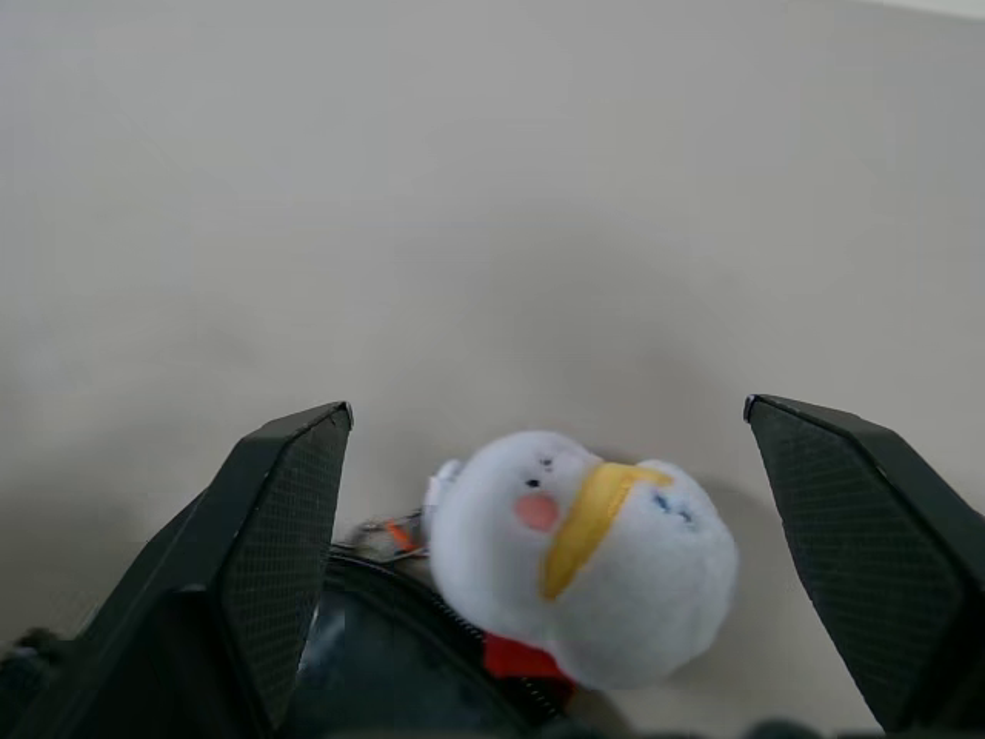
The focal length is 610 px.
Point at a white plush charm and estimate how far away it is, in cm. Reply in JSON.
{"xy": [601, 562], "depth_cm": 12.6}
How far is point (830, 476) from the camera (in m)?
0.081
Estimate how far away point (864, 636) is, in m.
0.072
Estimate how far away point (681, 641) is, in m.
0.125
